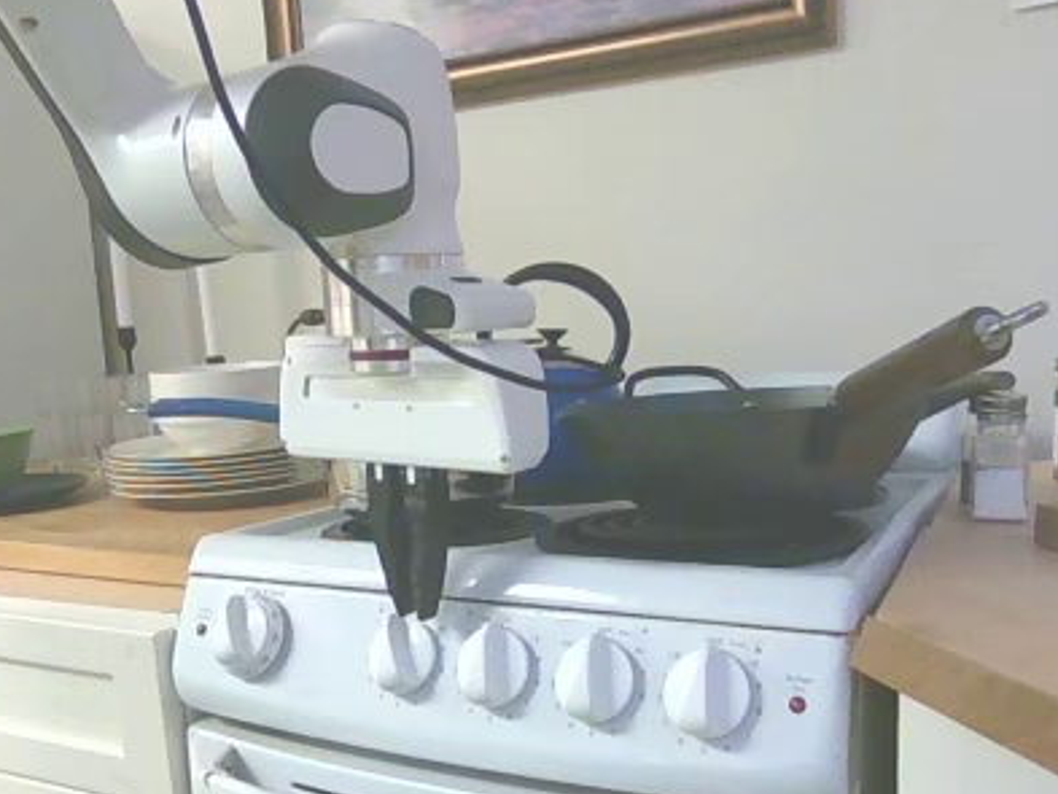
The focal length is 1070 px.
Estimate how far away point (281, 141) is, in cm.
51.8
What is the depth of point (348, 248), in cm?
61.0
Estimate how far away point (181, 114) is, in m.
0.549
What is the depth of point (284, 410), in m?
0.705
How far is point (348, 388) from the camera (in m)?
0.668
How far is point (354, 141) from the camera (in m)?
0.544
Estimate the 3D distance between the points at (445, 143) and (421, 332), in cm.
11.3
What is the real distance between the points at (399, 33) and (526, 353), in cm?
19.2
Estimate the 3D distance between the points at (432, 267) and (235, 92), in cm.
14.4
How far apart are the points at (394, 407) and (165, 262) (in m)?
0.155
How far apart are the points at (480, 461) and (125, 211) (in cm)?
23.8
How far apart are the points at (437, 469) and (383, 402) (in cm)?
5.2
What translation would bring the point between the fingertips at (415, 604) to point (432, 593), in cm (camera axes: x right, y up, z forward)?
1.1, 0.7, -0.5
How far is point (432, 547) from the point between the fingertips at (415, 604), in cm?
4.2
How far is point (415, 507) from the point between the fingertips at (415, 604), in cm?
6.8
